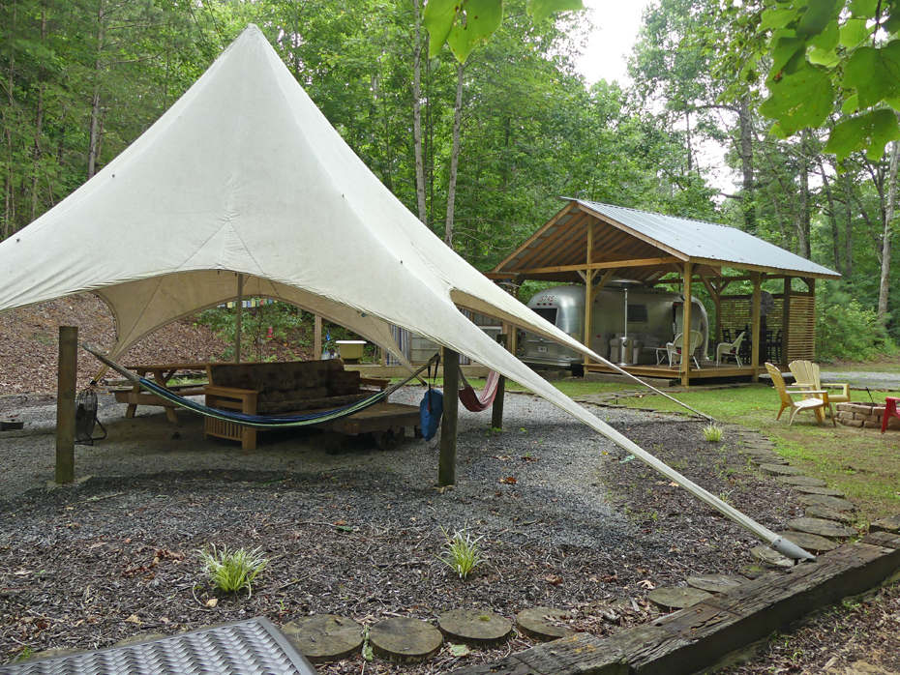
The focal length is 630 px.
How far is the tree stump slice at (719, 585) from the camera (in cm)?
295.1
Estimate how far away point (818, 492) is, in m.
4.58
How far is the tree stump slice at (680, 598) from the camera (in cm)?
276.0
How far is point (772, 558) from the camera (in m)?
3.29
